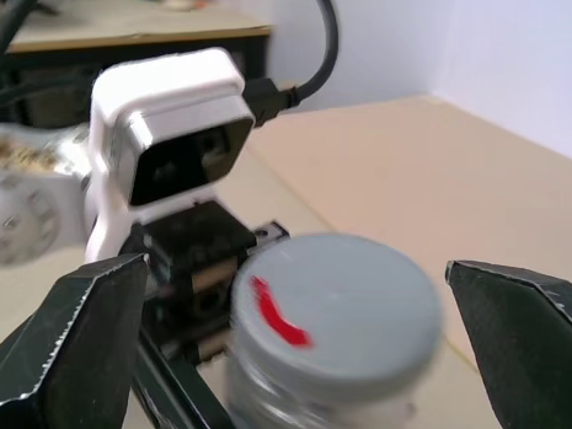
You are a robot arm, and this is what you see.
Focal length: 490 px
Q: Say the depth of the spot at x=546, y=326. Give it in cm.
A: 7.3 cm
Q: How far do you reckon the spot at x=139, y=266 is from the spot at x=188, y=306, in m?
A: 0.074 m
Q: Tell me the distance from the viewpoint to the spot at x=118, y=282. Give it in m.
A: 0.082 m
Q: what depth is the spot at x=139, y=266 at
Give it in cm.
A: 9.6 cm
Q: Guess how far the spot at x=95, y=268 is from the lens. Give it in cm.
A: 8.4 cm
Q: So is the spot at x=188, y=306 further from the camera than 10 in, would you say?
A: no
